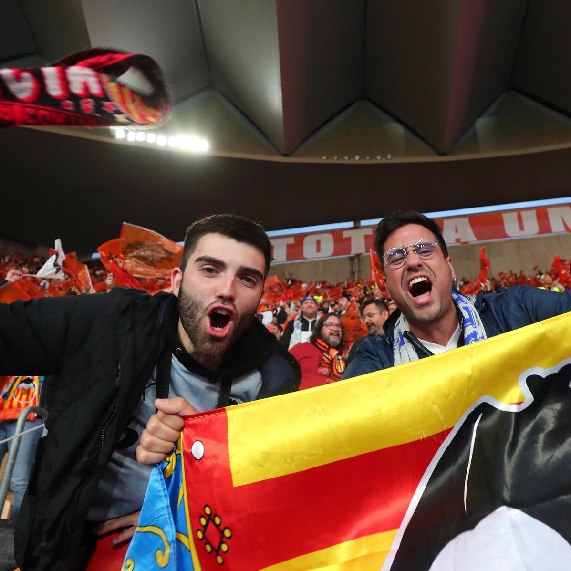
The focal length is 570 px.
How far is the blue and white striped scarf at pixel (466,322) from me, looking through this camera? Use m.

Depth: 1.23 meters.

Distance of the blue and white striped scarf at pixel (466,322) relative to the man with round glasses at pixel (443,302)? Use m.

The distance is about 0.07 meters.

